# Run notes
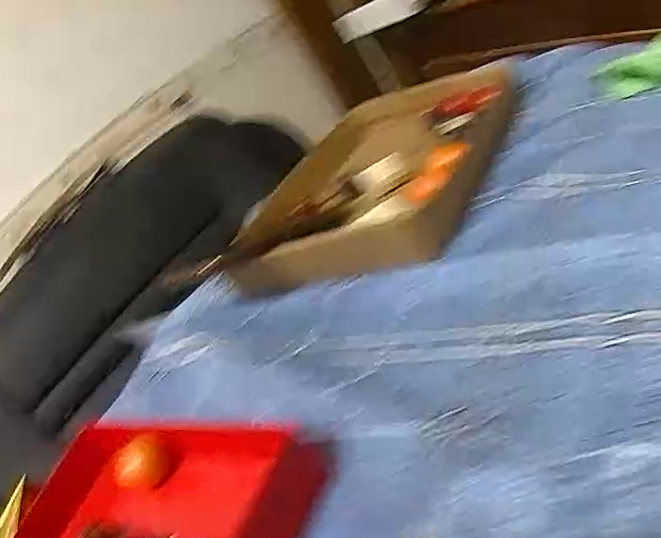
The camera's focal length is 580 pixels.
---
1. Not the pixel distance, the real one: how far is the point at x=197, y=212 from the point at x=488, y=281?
about 107.1 centimeters
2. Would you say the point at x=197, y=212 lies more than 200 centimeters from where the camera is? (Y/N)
N
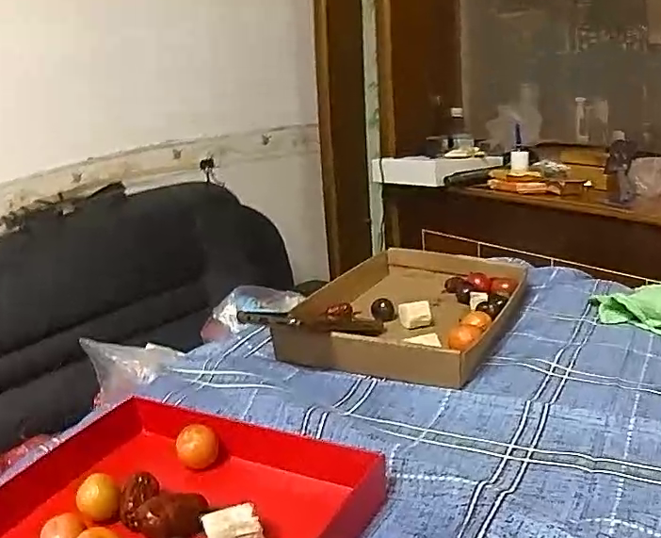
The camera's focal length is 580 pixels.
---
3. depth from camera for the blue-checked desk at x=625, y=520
about 28.2 centimeters
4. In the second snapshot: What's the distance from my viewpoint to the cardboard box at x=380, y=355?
about 52.7 centimeters
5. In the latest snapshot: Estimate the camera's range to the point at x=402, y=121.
about 142.0 centimeters
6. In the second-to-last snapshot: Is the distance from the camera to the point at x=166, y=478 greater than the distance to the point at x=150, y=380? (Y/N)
N
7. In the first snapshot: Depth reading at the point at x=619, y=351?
about 22.9 centimeters
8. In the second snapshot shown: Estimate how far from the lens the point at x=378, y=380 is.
about 53.1 centimeters
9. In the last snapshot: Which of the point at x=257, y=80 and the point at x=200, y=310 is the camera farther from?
the point at x=257, y=80
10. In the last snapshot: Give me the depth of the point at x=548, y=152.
about 123.2 centimeters
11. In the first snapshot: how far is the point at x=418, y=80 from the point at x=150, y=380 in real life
about 94.1 centimeters
